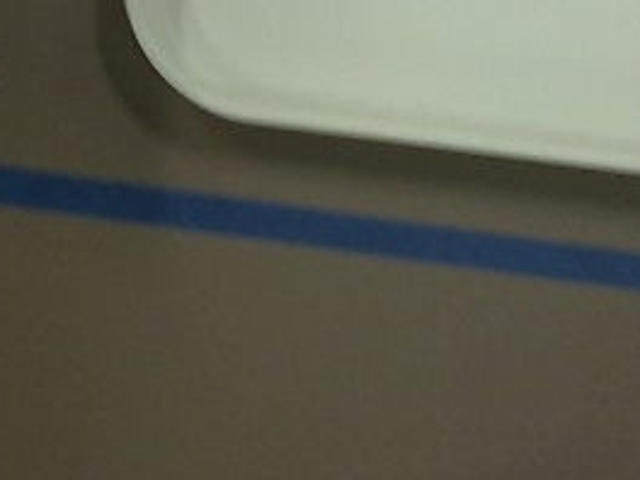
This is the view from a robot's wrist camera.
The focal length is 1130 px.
Q: Distance of the spot at pixel x=614, y=410 from the lens?
A: 11.2 inches
Q: Checking: how far is the spot at pixel x=515, y=340 from my camera right now?
A: 11.0 inches
Q: How far away does the spot at pixel x=566, y=280 sit from the point where this was shot?
A: 11.1 inches
Q: I want to know how far the spot at pixel x=636, y=88 is from the camera.
A: 11.1 inches
Q: If I'm looking through this camera, how far away is the spot at pixel x=330, y=168?
A: 10.7 inches
Q: For the log: distance between the spot at pixel x=515, y=340 and the spot at pixel x=553, y=406?
A: 0.7 inches
Q: From where this photo was taken, how far away is the spot at pixel x=553, y=406?
A: 11.1 inches
